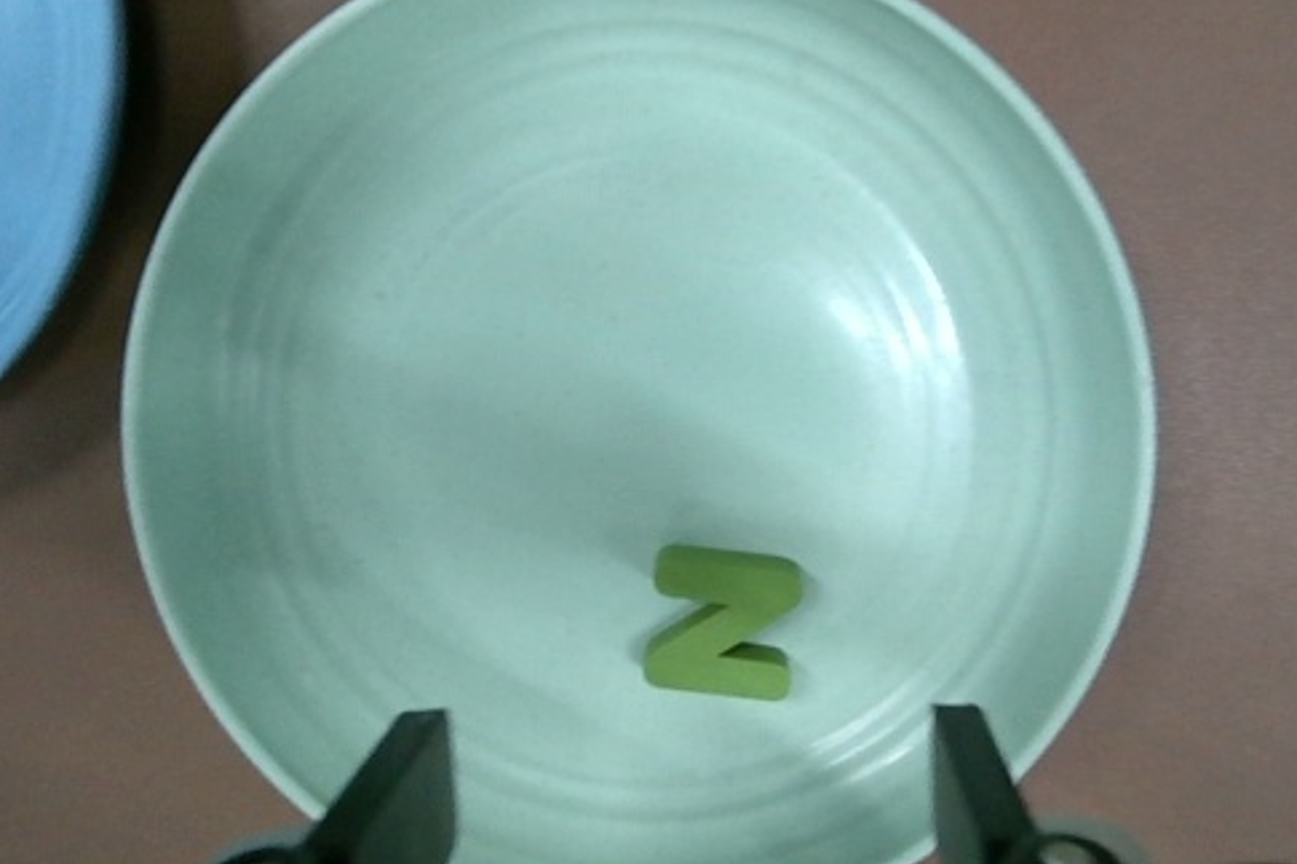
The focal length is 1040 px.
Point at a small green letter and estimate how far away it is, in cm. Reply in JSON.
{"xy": [704, 654], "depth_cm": 21.9}
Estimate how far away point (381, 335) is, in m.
0.217
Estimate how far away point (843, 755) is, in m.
0.221
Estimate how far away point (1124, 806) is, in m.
0.235
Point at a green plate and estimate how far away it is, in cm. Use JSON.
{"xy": [627, 239], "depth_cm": 21.6}
